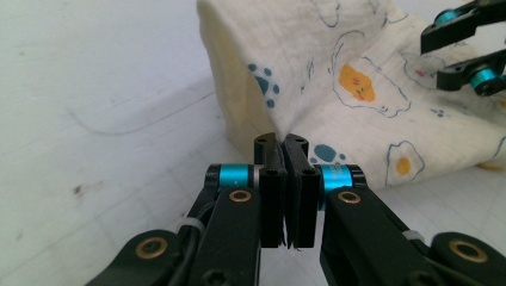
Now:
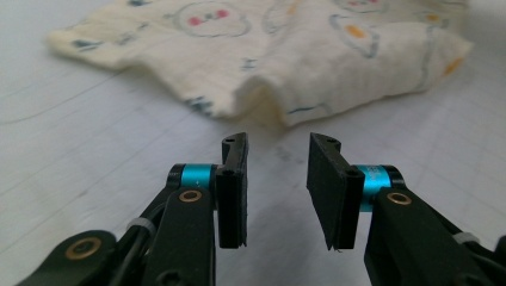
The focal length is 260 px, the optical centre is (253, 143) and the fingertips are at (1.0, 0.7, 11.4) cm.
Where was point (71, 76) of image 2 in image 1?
[165, 93]
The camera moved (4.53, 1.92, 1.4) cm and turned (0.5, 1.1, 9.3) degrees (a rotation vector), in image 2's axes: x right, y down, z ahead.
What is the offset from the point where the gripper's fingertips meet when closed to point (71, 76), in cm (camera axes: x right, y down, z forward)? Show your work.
Match in image 1: (165, 93)
Lens distortion: small
Without the rotation = (165, 93) rotated by (-0.5, -1.1, -9.3) degrees = (153, 110)
Disparity in x = 153 - 71 = 82 px
Pixels from centre = 153 - 253 = -100 px
Depth = (focal length * move right - pixels from centre * move ahead) / disparity = (260 * 4.53 - (-100) * 1.4) / 82 = (1177.8 - (-140)) / 82 = 1317.8 / 82 = 16.1 cm
Right of the camera = (x - centre x) * depth / focal length = (71 - 253) * 16.1 / 260 = -11.3 cm
Down from the camera = (y - centre y) * depth / focal length = (76 - 143) * 16.1 / 260 = -4.1 cm
Offset = (right, down, depth) - fingertips = (-11.3, -4.1, 16.1) - (1.0, 0.7, 11.4) = (-12.3, -4.8, 4.7) cm
Would closing now pinch that exact spot? no
